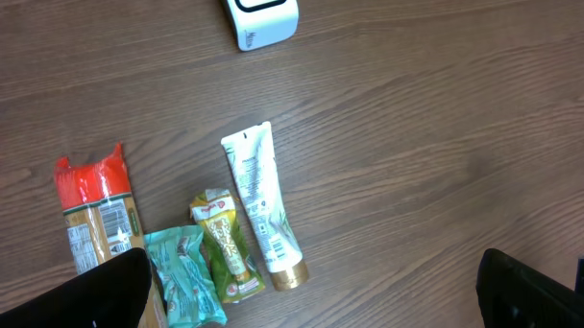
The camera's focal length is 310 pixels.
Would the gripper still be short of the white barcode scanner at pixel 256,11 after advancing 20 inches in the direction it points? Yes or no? no
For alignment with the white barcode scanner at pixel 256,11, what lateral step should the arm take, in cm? 6.7 centimeters left
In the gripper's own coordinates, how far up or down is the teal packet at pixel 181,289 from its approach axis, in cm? 23.2 centimeters down
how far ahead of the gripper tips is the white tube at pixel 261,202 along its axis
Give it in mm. ~250 millimeters
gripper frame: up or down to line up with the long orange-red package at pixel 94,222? down
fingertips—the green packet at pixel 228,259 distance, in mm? ~297 millimeters
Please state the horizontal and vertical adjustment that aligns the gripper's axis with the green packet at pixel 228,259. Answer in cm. 9.4 centimeters left, 19.6 centimeters down
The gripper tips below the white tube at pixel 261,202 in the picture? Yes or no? yes
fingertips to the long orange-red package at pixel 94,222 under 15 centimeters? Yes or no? no
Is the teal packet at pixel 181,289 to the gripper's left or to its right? left
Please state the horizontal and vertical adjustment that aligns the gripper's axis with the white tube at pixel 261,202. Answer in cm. 5.8 centimeters left, 14.9 centimeters down
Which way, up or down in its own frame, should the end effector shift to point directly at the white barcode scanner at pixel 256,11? up
